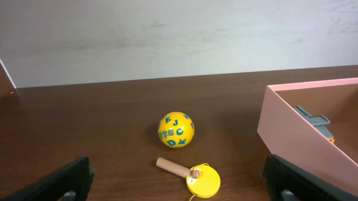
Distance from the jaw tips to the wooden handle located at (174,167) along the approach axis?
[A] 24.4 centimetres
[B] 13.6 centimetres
[B] 13.6 centimetres
